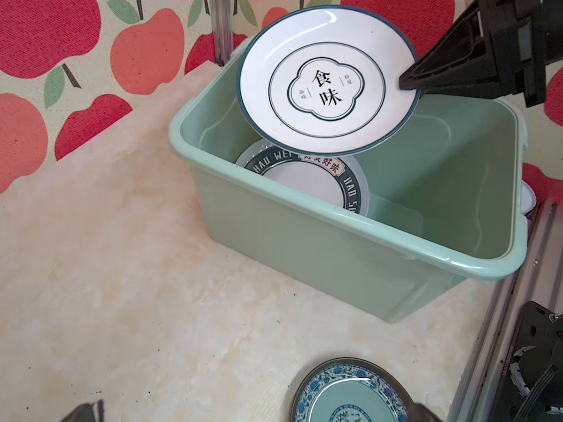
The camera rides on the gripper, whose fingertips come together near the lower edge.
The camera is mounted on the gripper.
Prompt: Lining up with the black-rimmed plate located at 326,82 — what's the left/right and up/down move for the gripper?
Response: right 72 mm, then up 77 mm

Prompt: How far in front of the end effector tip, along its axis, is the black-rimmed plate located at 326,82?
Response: 274 mm

